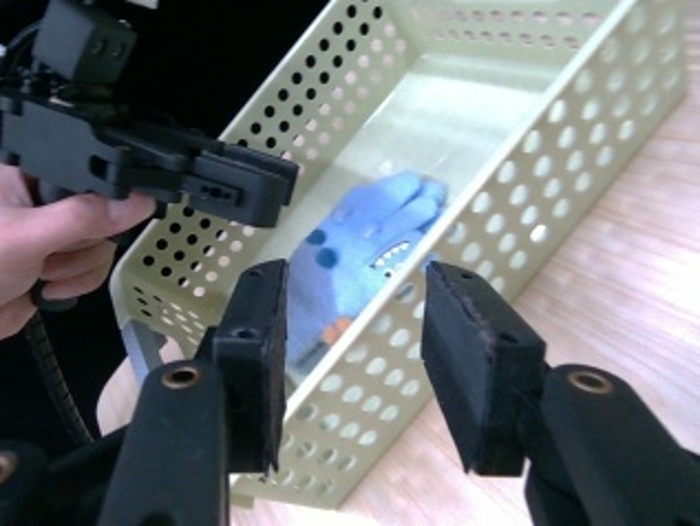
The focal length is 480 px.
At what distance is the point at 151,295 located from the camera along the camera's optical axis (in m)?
0.33

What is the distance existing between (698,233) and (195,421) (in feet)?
0.72

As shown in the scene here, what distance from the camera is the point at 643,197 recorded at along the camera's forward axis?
0.744 feet

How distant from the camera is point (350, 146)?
37.1 cm

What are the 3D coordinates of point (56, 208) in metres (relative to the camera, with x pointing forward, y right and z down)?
(0.195, -0.127, -0.023)

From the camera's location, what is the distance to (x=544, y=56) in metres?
0.29

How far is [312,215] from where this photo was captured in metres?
0.36

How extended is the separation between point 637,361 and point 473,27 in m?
0.22

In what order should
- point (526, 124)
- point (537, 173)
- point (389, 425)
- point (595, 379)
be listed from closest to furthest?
point (595, 379), point (526, 124), point (537, 173), point (389, 425)

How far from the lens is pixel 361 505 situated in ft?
0.75

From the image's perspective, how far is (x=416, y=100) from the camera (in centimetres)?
35.4

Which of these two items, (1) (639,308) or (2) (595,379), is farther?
(1) (639,308)

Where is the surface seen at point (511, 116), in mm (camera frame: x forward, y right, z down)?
(294, 95, -87)

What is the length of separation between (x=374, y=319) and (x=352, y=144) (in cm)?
22.7

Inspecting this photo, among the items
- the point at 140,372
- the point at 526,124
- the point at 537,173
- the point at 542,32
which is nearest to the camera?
the point at 526,124

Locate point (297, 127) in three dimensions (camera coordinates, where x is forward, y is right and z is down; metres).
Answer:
(0.344, -0.039, -0.098)

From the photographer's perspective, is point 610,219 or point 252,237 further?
point 252,237

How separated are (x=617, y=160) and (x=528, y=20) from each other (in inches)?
3.95

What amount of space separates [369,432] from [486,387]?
151mm

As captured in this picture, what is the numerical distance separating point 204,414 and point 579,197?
21.2cm

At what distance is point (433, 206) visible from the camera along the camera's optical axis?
0.905 ft

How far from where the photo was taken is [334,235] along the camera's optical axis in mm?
292

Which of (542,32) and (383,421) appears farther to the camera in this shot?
(542,32)
